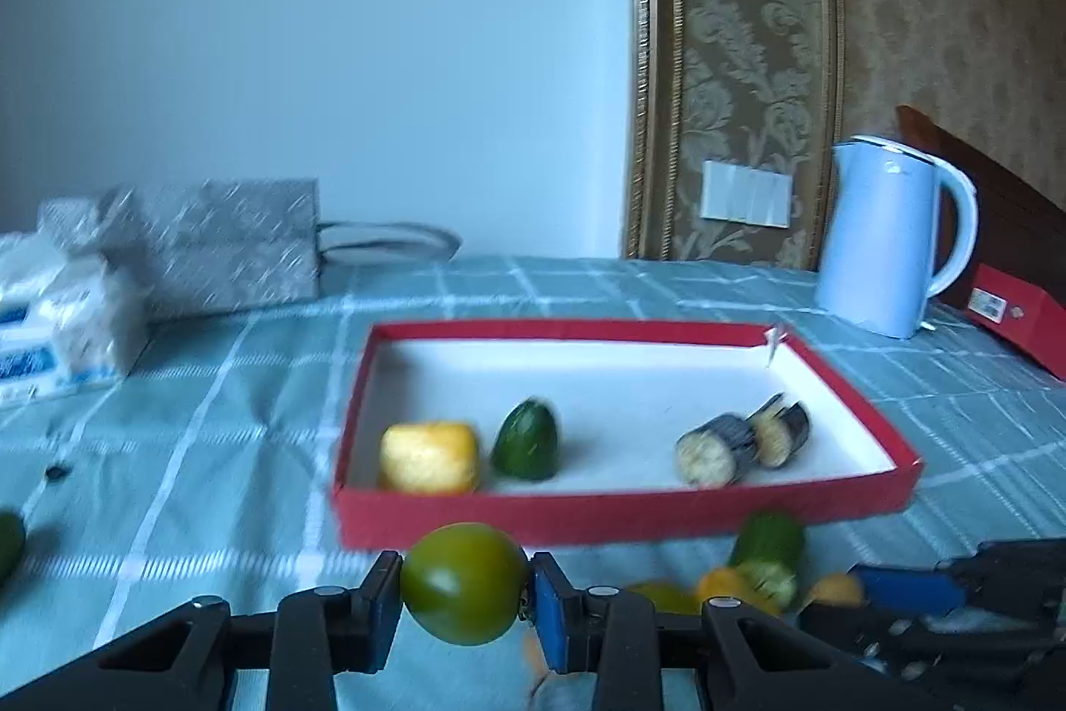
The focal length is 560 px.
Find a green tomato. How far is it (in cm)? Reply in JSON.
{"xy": [465, 575], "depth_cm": 12.6}
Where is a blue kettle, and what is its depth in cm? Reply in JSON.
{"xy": [878, 280], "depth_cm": 49.9}
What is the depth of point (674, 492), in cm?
21.9
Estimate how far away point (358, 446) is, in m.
0.276
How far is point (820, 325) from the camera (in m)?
0.511
